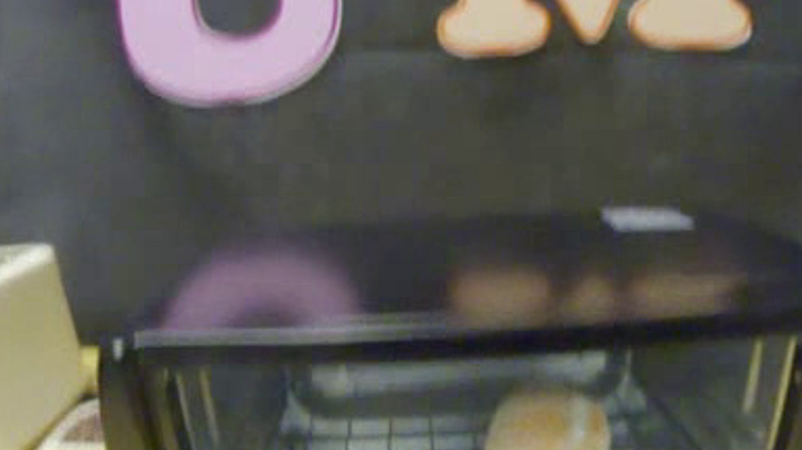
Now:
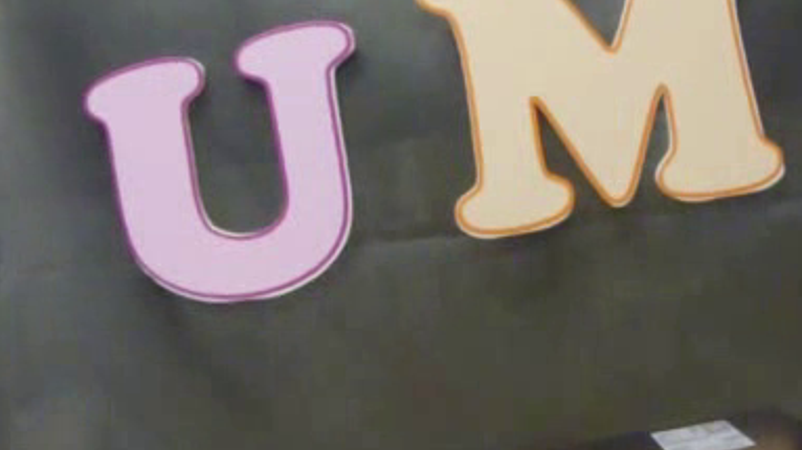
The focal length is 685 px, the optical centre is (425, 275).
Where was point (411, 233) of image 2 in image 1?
[393, 45]
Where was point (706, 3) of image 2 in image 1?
out of view
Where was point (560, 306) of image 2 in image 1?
[524, 127]
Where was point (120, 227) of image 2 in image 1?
[117, 29]
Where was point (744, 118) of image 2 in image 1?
out of view
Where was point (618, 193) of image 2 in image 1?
[592, 28]
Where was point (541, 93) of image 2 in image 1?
out of view
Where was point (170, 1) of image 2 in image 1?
out of view
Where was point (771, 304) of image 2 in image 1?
[725, 153]
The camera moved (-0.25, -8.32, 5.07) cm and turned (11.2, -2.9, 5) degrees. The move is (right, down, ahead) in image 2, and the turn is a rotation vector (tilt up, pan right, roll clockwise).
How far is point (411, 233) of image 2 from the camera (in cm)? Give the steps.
Match in image 1: (393, 45)
Lens distortion: too large to triangulate
Depth ≈ 66.1 cm
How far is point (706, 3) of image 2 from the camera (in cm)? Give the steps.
Match in image 1: out of view, so can't triangulate
Depth ≈ 62.7 cm
